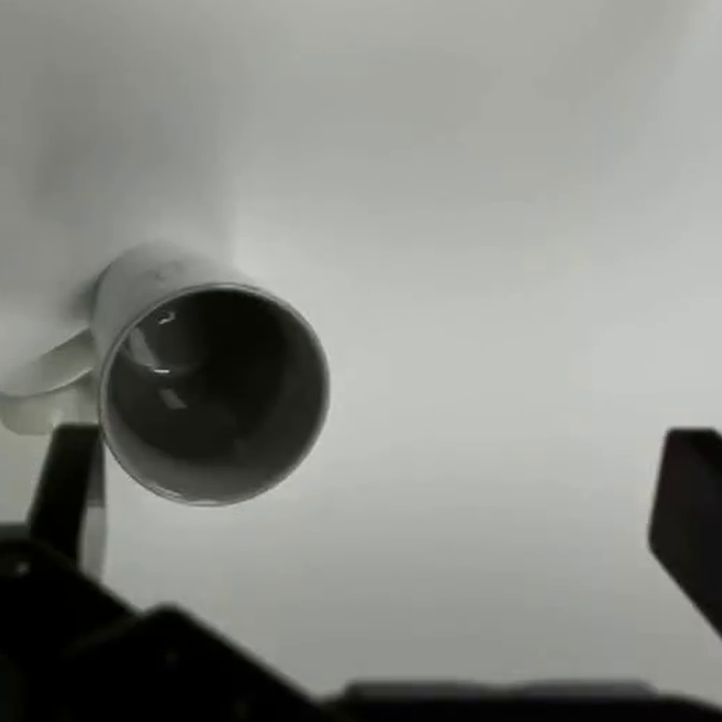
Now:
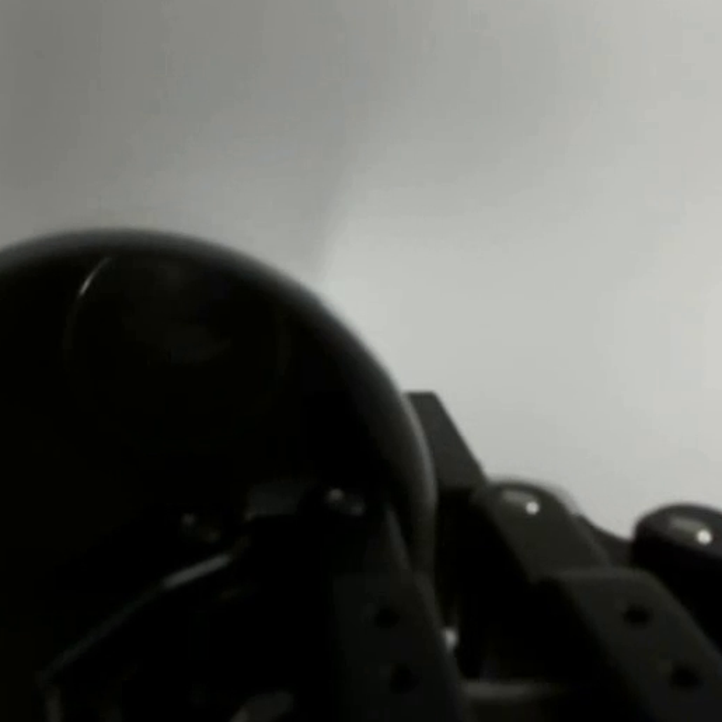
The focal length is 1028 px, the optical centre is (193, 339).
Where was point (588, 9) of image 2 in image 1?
[336, 157]
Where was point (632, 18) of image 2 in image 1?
[358, 156]
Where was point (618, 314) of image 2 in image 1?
[389, 297]
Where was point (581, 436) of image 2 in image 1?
[386, 361]
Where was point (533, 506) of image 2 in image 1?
on the gripper
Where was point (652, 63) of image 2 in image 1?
[373, 174]
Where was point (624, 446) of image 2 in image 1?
[409, 360]
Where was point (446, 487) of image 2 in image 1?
on the gripper
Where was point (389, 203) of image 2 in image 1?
[263, 273]
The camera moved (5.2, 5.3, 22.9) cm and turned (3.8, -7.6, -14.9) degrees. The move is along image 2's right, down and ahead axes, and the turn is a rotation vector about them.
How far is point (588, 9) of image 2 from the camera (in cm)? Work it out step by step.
In image 1: (336, 157)
Lens distortion: small
Corrected for the turn = (336, 157) rotated by (-3.8, 7.6, 14.9) degrees = (510, 283)
Disparity in y = 283 - 9 = 274 px
Pixels from centre = 283 - 339 = -56 px
Depth = (focal length · move down - pixels from centre · move ahead) / disparity = (1028 · 5.3 - (-56) · 22.9) / 274 = (5448.4 - (-1282.4)) / 274 = 6730.8 / 274 = 24.6 cm
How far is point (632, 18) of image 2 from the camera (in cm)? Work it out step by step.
In image 1: (358, 156)
Lens distortion: small
Corrected for the turn = (358, 156) rotated by (-3.8, 7.6, 14.9) degrees = (533, 288)
Disparity in y = 288 - 18 = 270 px
Pixels from centre = 288 - 339 = -51 px
Depth = (focal length · move down - pixels from centre · move ahead) / disparity = (1028 · 5.3 - (-51) · 22.9) / 270 = (5448.4 - (-1167.9)) / 270 = 6616.3 / 270 = 24.5 cm
